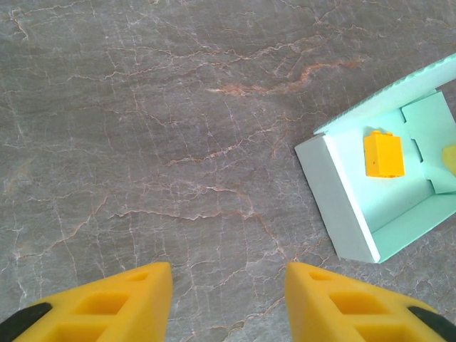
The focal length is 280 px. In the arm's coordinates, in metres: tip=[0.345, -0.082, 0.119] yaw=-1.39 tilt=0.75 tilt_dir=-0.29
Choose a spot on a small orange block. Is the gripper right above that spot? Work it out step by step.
Small orange block: pixel (382, 147)
Going straight down, the gripper lands at: (168, 251)
Offset right in the image ~ 0.192 m
Offset up in the image ~ 0.087 m
Image right, in the arm's axes = (cos(yaw), sin(yaw)) = (cos(-1.39), sin(-1.39)) = (0.180, -0.984)
Image up, in the arm's axes = (-sin(yaw), cos(yaw)) = (0.984, 0.180)
Move = offset right * image right + offset up * image up = 0.192 * (0.180, -0.984) + 0.087 * (0.984, 0.180) = (0.120, -0.173) m
Goal = tip + move = (0.345, -0.082) + (0.120, -0.173) = (0.465, -0.255) m
Distance to move = sqrt(0.120**2 + (-0.173)**2) = 0.211 m
Lined up (within 0.02 m)? 0.211 >= 0.02, so no
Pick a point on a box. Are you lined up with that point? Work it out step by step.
Box: pixel (372, 215)
Going straight down, the gripper lands at: (168, 251)
Offset right in the image ~ 0.189 m
Offset up in the image ~ 0.025 m
Image right, in the arm's axes = (cos(yaw), sin(yaw)) = (cos(-1.39), sin(-1.39)) = (0.180, -0.984)
Image up, in the arm's axes = (-sin(yaw), cos(yaw)) = (0.984, 0.180)
Move = offset right * image right + offset up * image up = 0.189 * (0.180, -0.984) + 0.025 * (0.984, 0.180) = (0.059, -0.181) m
Goal = tip + move = (0.345, -0.082) + (0.059, -0.181) = (0.404, -0.263) m
Distance to move = sqrt(0.059**2 + (-0.181)**2) = 0.190 m
Lined up (within 0.02 m)? 0.190 >= 0.02, so no
